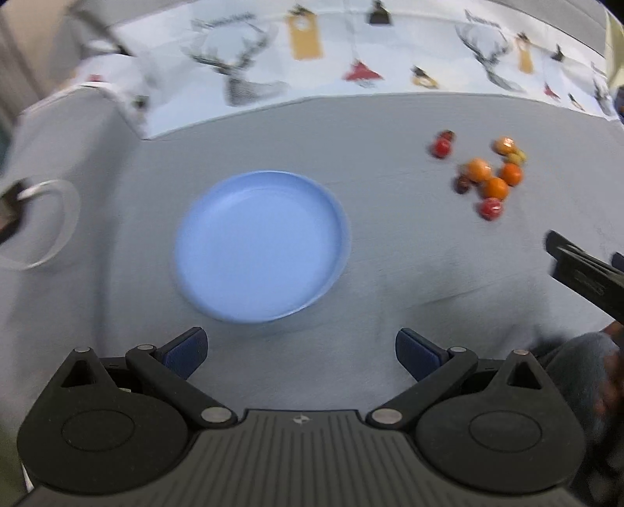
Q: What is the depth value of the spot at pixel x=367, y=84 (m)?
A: 0.500 metres
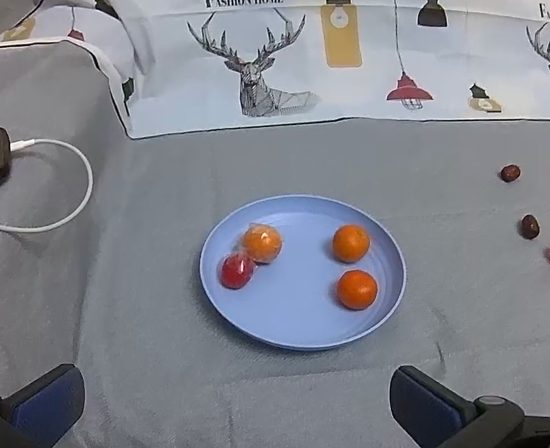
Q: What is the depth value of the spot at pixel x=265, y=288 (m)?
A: 0.459 metres
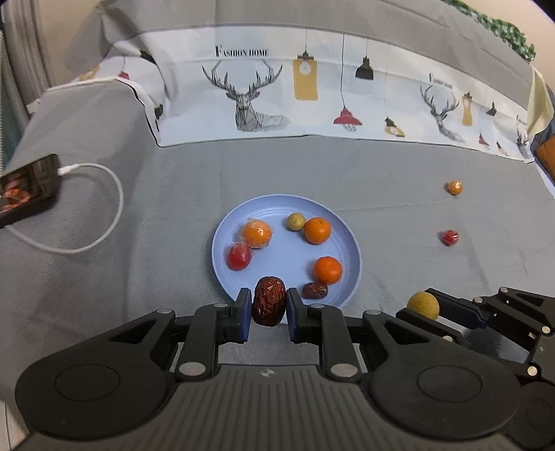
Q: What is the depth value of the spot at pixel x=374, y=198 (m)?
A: 0.450 metres
